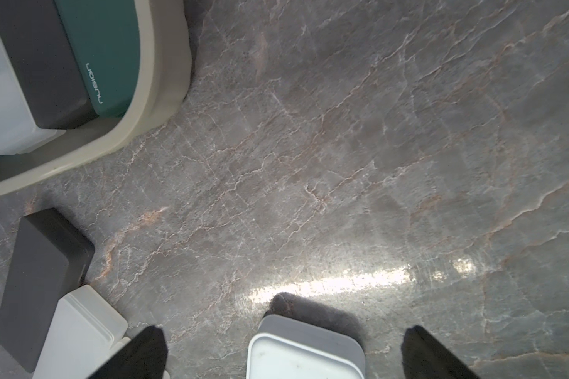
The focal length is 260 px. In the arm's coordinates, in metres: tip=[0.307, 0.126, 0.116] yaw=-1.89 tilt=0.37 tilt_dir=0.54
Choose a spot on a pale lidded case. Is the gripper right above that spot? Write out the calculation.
Pale lidded case: at (304, 378)
Going straight down, the gripper lands at: (321, 237)
Error right in the image ≈ -0.003 m
Error up in the image ≈ -0.092 m
Image right, in the arm's axes = (cos(yaw), sin(yaw)) = (cos(-1.89), sin(-1.89)) = (-0.314, -0.949)
Image up, in the arm's axes = (-sin(yaw), cos(yaw)) = (0.949, -0.314)
Move = error right × image right + error up × image up = -0.003 × (-0.314, -0.949) + (-0.092) × (0.949, -0.314) = (-0.086, 0.032) m
Goal = tip + move = (0.307, 0.126) + (-0.086, 0.032) = (0.221, 0.158) m
Distance to move = √((-0.086)² + 0.032²) = 0.092 m
Lined up (within 0.02 m)? 0.092 ≥ 0.02, so no
